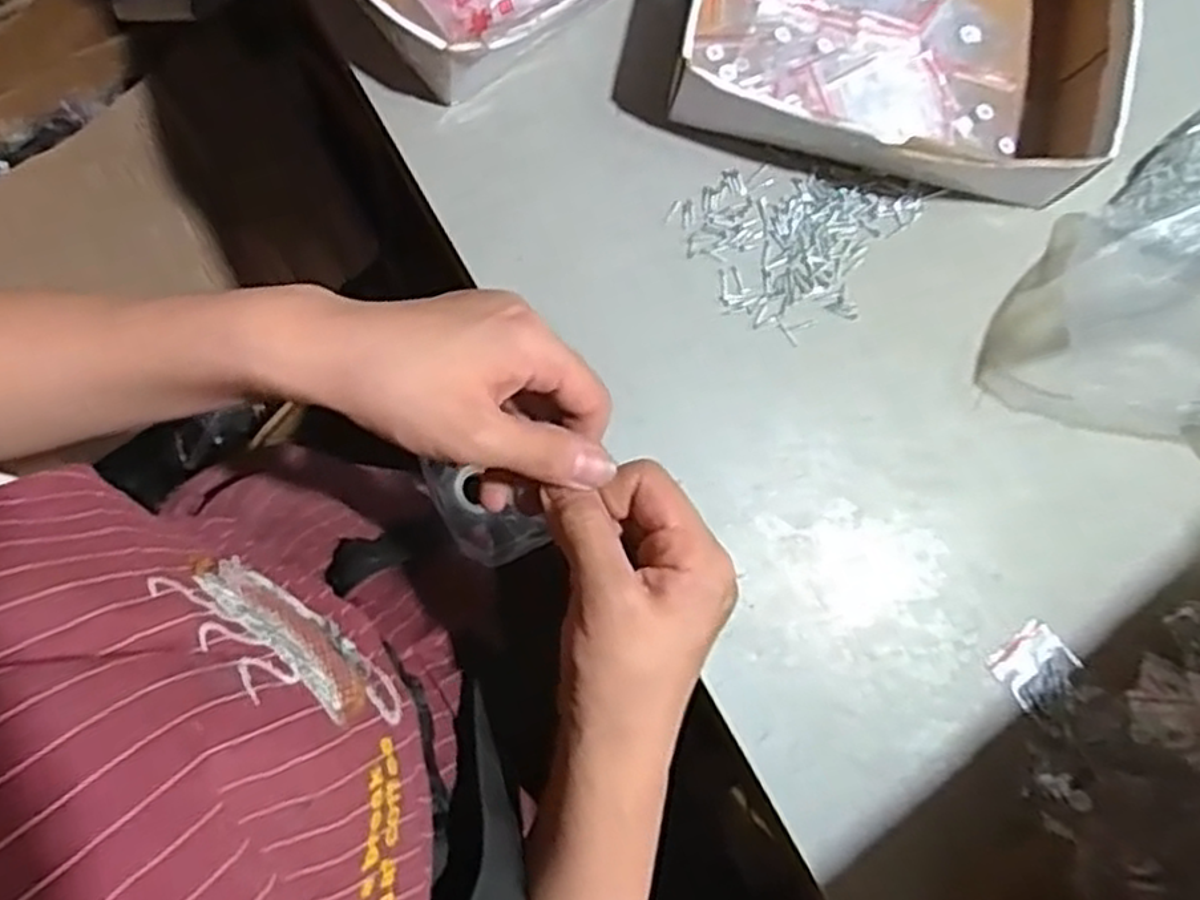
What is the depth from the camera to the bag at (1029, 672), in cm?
48.1
